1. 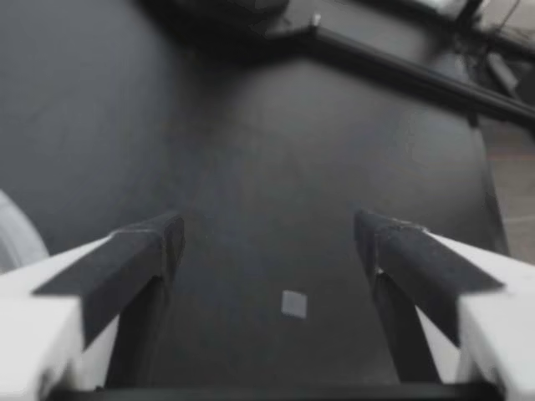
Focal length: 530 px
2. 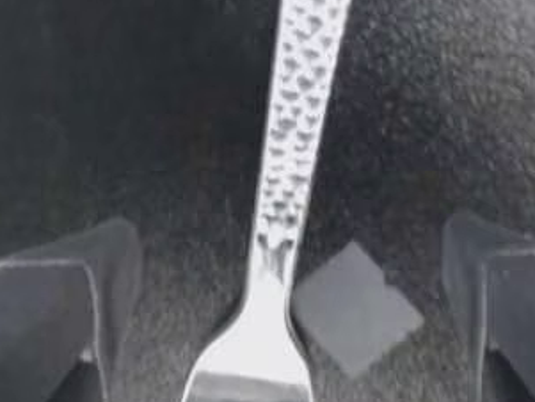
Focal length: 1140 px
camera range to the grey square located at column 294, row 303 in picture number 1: 39.2 cm
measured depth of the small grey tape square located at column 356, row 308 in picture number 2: 21.3 cm
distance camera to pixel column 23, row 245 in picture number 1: 32.8 cm
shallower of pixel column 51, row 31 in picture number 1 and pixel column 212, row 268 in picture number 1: pixel column 212, row 268 in picture number 1
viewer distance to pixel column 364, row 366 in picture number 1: 38.0 cm
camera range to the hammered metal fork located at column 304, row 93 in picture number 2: 20.1 cm
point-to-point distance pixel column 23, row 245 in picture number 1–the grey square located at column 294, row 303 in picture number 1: 18.6 cm
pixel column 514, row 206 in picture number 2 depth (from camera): 20.6 cm
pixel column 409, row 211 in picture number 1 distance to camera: 49.7 cm
